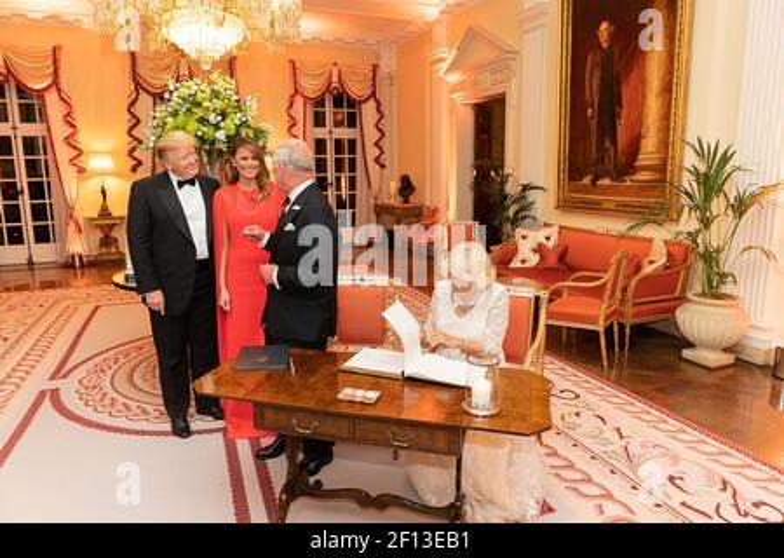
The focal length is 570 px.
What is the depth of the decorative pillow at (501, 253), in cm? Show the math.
Opposite edges: (489, 252), (516, 252)
Actual size ≈ 28.8 cm
Size in the image = 516 - 489 = 27 px
Distance = focal length · actual size / size in the image = 570 · 28.8 / 27 = 608.0 cm
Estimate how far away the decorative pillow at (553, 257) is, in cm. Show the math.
Opposite edges: (536, 249), (567, 249)
Actual size ≈ 32.4 cm
Size in the image = 567 - 536 = 31 px
Distance = focal length · actual size / size in the image = 570 · 32.4 / 31 = 595.7 cm
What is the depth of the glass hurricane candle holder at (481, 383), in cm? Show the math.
Opposite edges: (481, 357), (481, 417)
Actual size ≈ 20.0 cm
Size in the image = 417 - 357 = 60 px
Distance = focal length · actual size / size in the image = 570 · 20.0 / 60 = 190.0 cm
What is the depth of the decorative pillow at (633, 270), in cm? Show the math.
Opposite edges: (629, 253), (626, 282)
Actual size ≈ 25.0 cm
Size in the image = √((629 - 626)² + (282 - 253)²) = 29 px
Distance = focal length · actual size / size in the image = 570 · 25.0 / 29 = 491.4 cm
